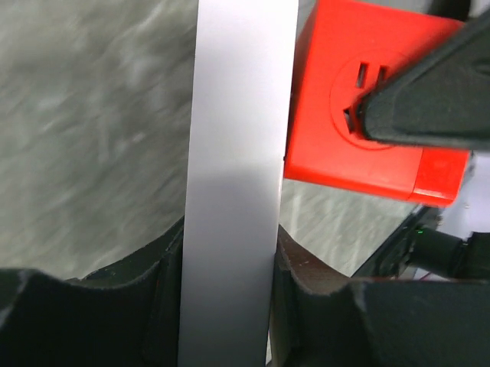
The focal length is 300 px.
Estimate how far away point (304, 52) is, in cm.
9.8
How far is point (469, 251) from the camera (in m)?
0.385
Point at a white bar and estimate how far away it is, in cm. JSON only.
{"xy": [246, 36], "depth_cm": 9.0}
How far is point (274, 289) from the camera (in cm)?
9.4
